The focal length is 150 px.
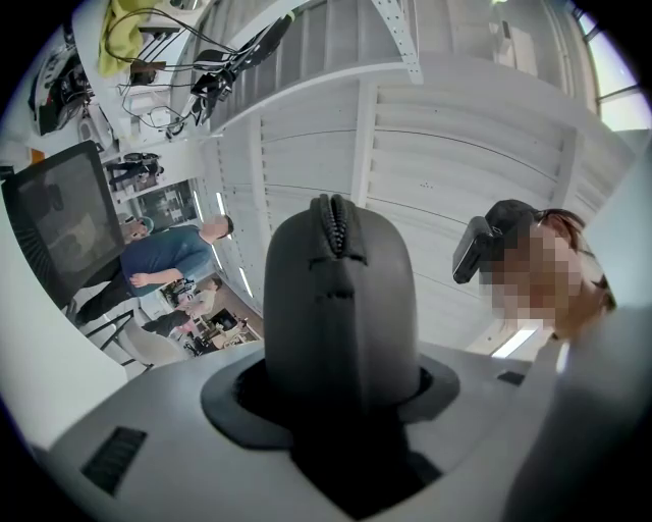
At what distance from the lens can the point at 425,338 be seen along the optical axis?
1.740 meters

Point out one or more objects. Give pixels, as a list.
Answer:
- zip [332, 216]

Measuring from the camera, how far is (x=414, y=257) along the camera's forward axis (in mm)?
1461
